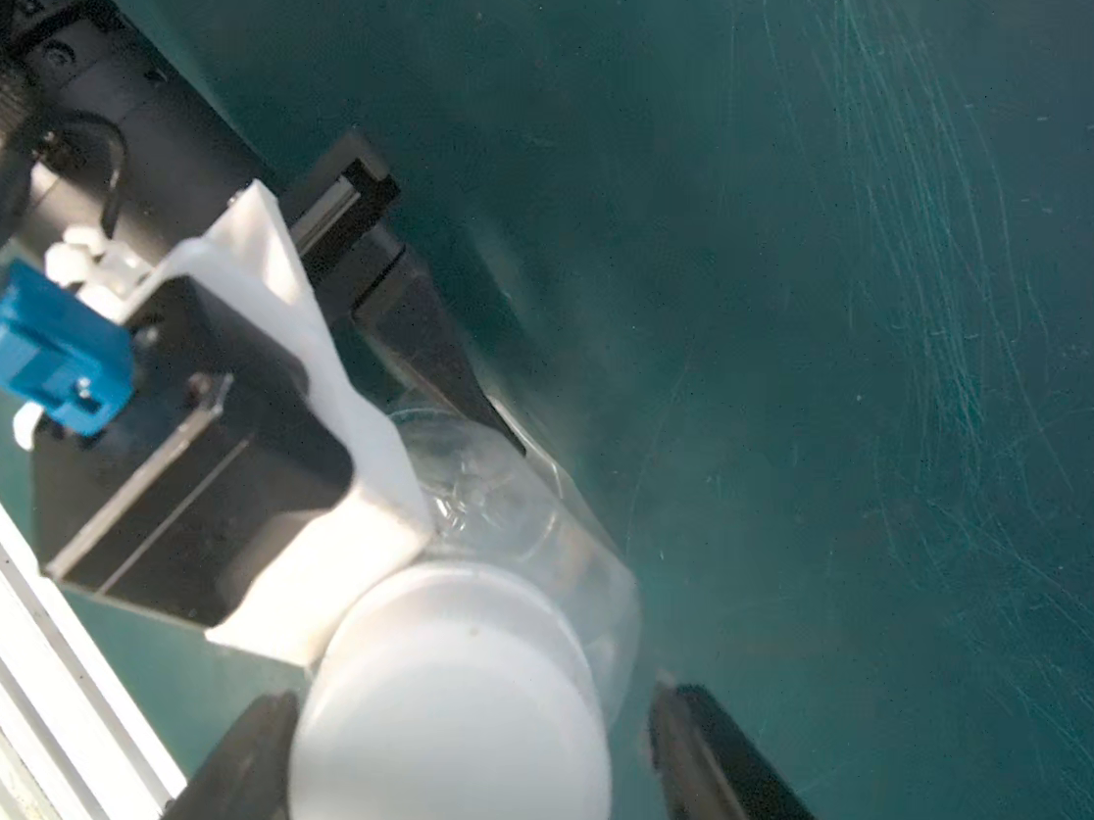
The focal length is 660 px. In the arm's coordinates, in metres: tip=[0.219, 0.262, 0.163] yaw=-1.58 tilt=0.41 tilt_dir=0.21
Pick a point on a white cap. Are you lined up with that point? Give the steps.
White cap: pixel (448, 778)
Where the gripper would land: (469, 737)
Gap right in the picture: about -0.001 m
Gap up in the picture: about 0.005 m (measured in the arm's xy plane; from this camera angle, the point appears below the landing spot)
Picture right, in the arm's axes = (cos(yaw), sin(yaw)) = (cos(-1.58), sin(-1.58)) = (-0.009, -1.000)
Picture up, in the arm's axes = (-sin(yaw), cos(yaw)) = (1.000, -0.009)
Move = gap right * picture right + gap up * picture up = -0.001 * (-0.009, -1.000) + 0.005 * (1.000, -0.009) = (0.005, 0.001) m
New position = tip + move = (0.219, 0.262) + (0.005, 0.001) = (0.224, 0.263) m
Length of the move = sqrt(0.005^2 + 0.001^2) = 0.005 m
Lined up (within 0.02 m)? 0.005 < 0.02, so yes
